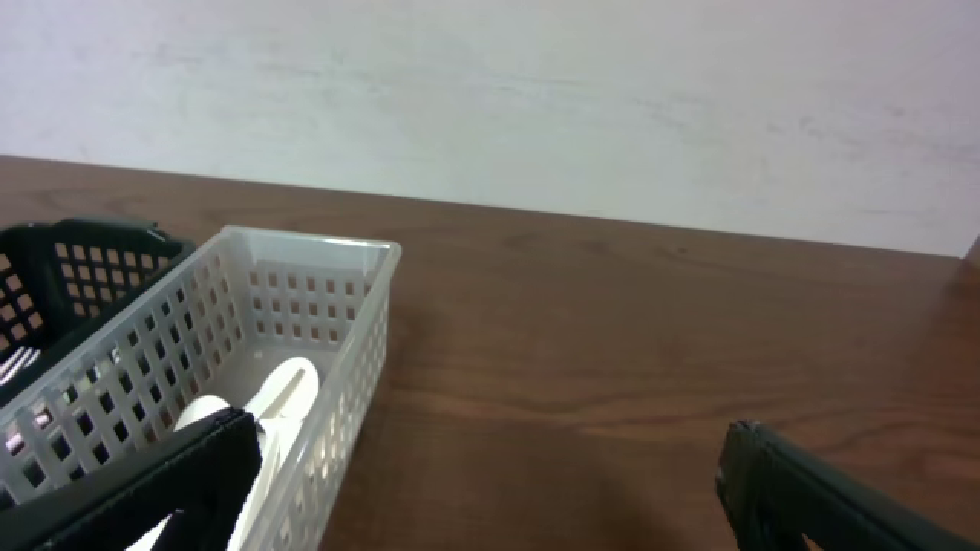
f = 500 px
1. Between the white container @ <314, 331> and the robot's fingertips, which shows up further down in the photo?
the robot's fingertips
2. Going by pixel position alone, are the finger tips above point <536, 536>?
yes
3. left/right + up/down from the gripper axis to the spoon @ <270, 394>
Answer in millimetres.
left by 138 mm / down by 129 mm
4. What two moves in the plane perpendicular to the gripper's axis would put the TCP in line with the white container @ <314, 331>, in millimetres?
left by 129 mm / down by 121 mm
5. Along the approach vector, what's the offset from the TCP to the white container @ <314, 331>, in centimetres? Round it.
24 cm
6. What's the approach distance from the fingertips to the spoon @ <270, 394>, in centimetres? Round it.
18 cm
